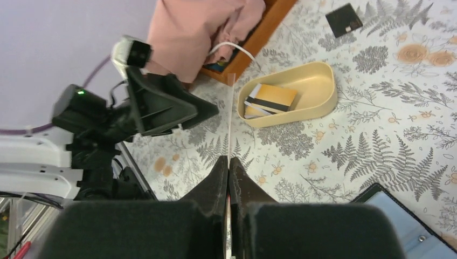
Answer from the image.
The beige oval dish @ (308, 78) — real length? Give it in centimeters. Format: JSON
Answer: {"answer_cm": 19.2}
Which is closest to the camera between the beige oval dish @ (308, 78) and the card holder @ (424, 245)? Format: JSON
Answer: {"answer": "card holder"}
